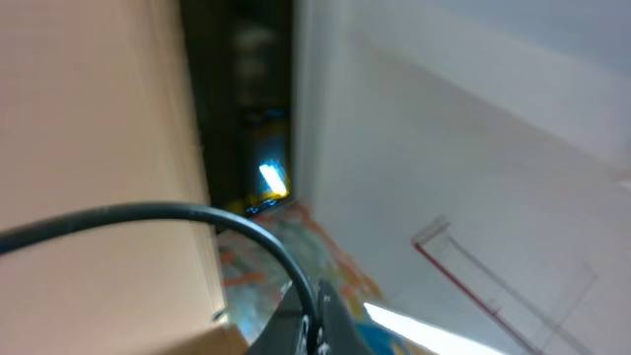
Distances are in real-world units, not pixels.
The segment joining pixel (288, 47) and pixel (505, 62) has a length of 144 cm.
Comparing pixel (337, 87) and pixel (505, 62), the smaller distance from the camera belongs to pixel (505, 62).
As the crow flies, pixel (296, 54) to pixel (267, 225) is 147 cm.
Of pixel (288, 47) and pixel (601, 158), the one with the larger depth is pixel (288, 47).
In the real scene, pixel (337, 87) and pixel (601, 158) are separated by 148 cm, point to point.
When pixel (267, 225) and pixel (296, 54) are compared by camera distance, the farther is pixel (267, 225).
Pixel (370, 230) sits 261 cm from the camera.
